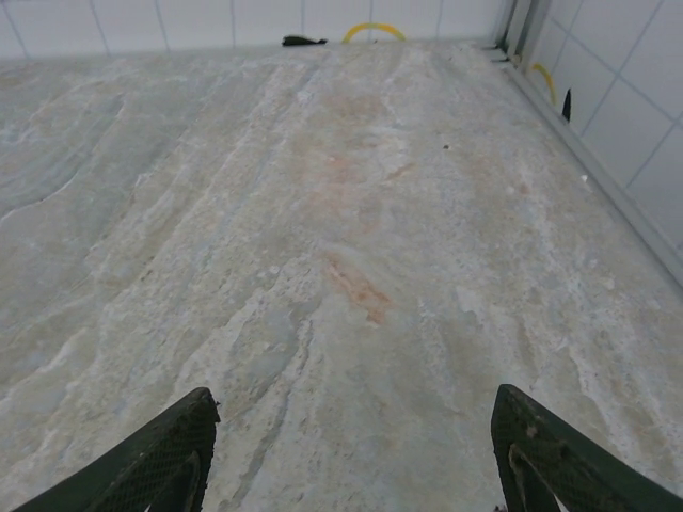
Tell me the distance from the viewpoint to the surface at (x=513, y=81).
408 millimeters
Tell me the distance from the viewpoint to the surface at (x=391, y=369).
205 millimeters
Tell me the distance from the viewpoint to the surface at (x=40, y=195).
275 millimeters
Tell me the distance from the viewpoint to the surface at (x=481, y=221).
271 millimeters
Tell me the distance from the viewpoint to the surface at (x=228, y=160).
303 millimeters
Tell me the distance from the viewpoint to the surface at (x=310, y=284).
236 millimeters
